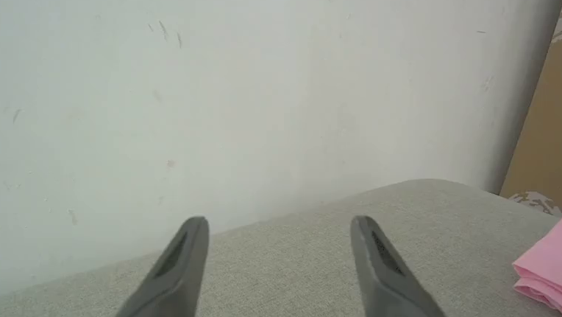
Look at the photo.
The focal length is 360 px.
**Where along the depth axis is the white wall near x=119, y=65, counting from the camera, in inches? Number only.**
15.4

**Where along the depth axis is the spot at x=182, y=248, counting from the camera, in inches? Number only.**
3.4

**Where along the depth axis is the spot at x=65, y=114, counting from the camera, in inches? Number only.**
14.9

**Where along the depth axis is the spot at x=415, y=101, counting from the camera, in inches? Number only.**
27.4

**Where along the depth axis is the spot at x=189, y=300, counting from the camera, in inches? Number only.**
3.1

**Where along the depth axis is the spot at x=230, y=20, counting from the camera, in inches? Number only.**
17.4

